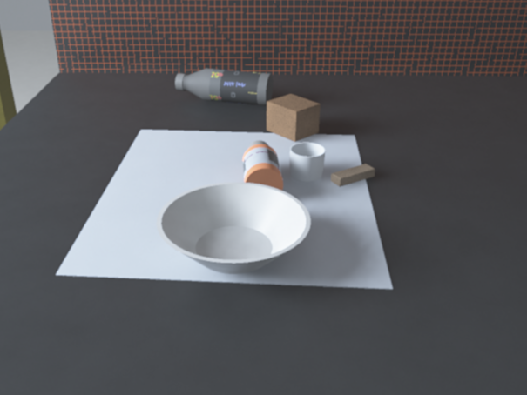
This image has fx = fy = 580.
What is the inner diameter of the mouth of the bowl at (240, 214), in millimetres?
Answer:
148 millimeters
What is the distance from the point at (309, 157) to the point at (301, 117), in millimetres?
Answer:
136 millimeters
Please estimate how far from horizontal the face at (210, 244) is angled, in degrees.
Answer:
0 degrees
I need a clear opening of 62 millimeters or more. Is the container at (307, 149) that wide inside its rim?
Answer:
no
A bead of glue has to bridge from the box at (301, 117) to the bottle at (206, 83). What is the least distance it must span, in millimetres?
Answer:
65 millimeters
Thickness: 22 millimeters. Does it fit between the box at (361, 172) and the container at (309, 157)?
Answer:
no
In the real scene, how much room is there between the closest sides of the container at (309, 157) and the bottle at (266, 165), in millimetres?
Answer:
16 millimeters
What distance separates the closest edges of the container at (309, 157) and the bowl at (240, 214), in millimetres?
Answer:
100 millimeters
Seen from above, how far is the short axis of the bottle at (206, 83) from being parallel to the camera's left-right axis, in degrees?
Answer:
77 degrees
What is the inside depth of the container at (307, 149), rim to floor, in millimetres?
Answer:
31 millimeters
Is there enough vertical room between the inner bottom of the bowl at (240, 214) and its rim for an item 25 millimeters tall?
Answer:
yes
